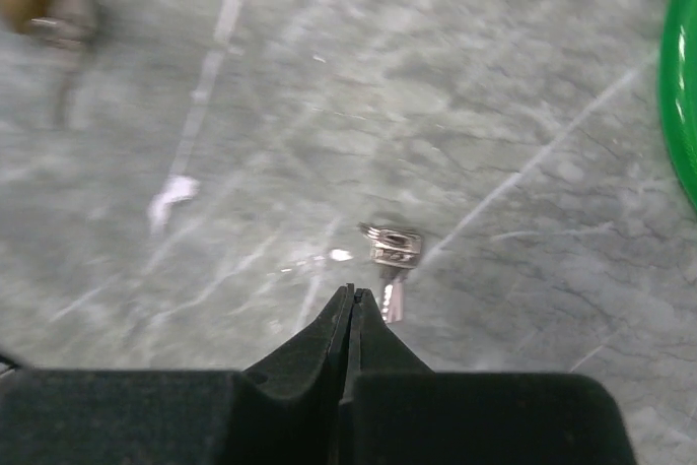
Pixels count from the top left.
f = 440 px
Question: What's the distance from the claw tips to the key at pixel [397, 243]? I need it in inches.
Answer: The key at pixel [397, 243] is 1.8 inches away.

